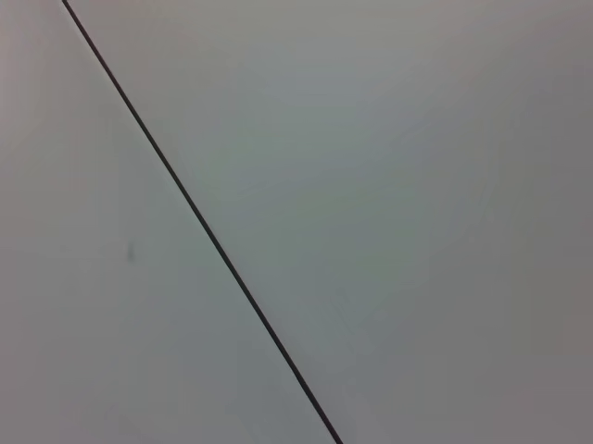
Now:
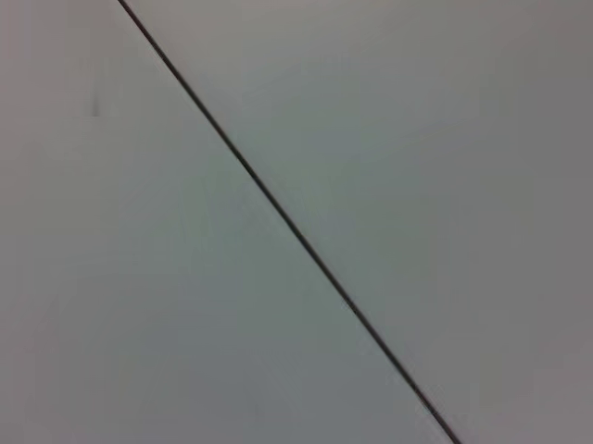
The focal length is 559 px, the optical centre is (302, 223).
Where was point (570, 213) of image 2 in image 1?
[558, 379]
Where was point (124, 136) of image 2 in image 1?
[152, 282]
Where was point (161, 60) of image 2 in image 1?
[192, 216]
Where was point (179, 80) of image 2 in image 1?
[206, 234]
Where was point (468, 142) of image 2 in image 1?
[463, 306]
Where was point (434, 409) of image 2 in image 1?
out of view
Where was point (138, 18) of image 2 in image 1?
[175, 179]
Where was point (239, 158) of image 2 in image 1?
[254, 307]
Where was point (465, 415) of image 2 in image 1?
out of view
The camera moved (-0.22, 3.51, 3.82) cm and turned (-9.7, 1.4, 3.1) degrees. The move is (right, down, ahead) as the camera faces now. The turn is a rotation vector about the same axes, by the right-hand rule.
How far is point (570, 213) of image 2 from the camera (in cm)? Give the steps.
Same point in image 1: (558, 379)
Lens distortion: small
With the camera's turn undone = (558, 379) rotated by (9.7, -1.4, -3.1) degrees = (540, 267)
Parallax in y = 267 - 213 = 54 px
Pixels from centre = 267 - 223 = 44 px
Depth = (focal length · move down - pixels from centre · move ahead) / parallax = (559 · 3.51 - 44 · 3.82) / 54 = (1962.09 - 168.08) / 54 = 1794.01 / 54 = 33.2 cm
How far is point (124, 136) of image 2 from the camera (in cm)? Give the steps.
Same point in image 1: (152, 282)
Lens distortion: small
With the camera's turn undone = (152, 282) rotated by (9.7, -1.4, -3.1) degrees = (139, 196)
Parallax in y = 196 - 136 = 60 px
Pixels from centre = 196 - 223 = -27 px
Depth = (focal length · move down - pixels from centre · move ahead) / parallax = (559 · 3.51 - (-27) · 3.82) / 60 = (1962.09 - (-103.14)) / 60 = 2065.23 / 60 = 34.4 cm
